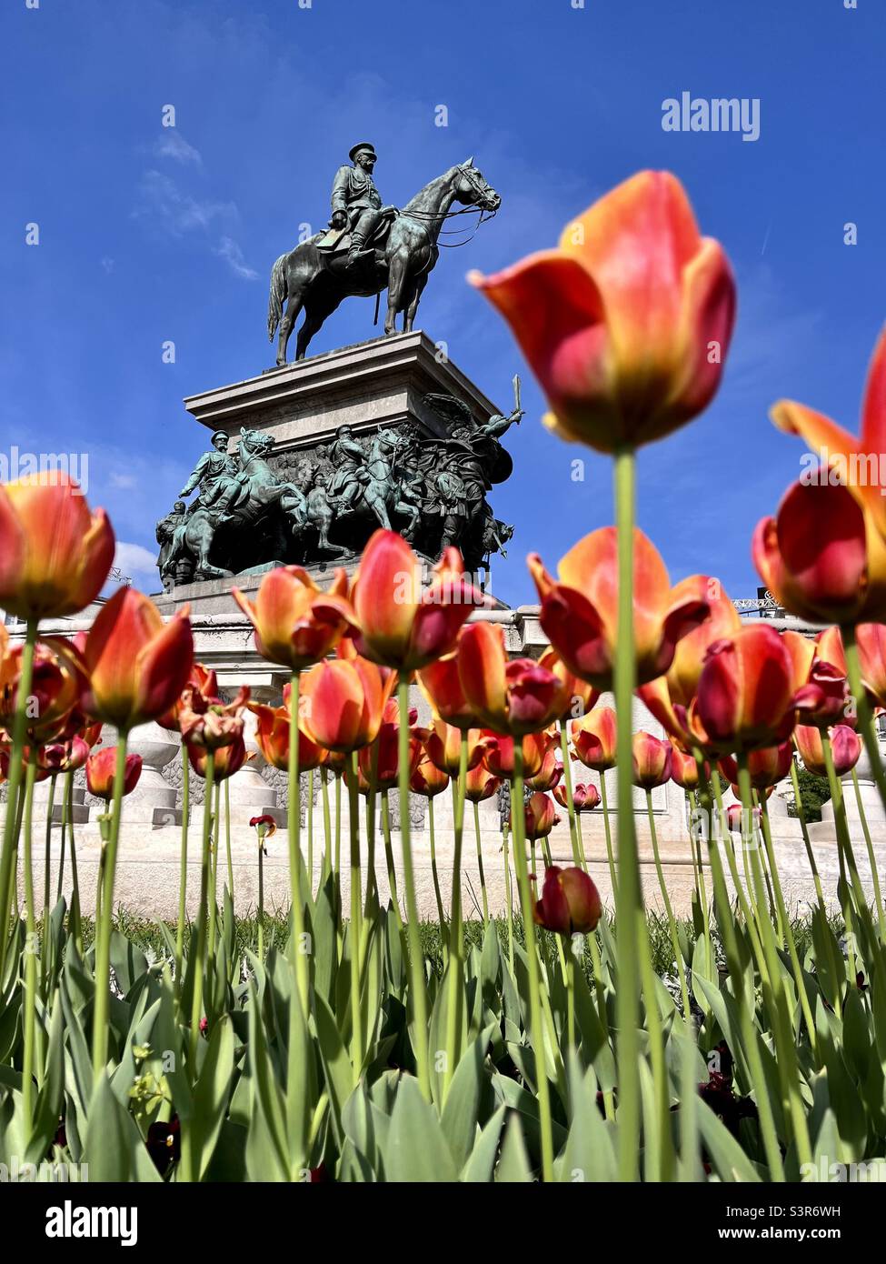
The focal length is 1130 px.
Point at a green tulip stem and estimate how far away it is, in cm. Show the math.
Pixel: (628, 842)
Edge pixels: (623, 447), (628, 1180)
Span in the image = √((628 - 623)² + (1180 - 447)²) = 733 px
Real span ≈ 18.3 cm
Distance from the camera = focal length × real span / span in the image = 1130 × 18.3 / 733 = 28.2 cm
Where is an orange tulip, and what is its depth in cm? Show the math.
Pixel: (623, 315)
Edge pixels: (598, 449), (651, 171)
Span in the image = √((651 - 598)² + (449 - 171)²) = 283 px
Real span ≈ 7.1 cm
Distance from the camera = focal length × real span / span in the image = 1130 × 7.1 / 283 = 28.3 cm
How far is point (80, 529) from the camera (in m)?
0.316
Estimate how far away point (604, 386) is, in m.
0.284
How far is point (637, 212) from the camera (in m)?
0.287
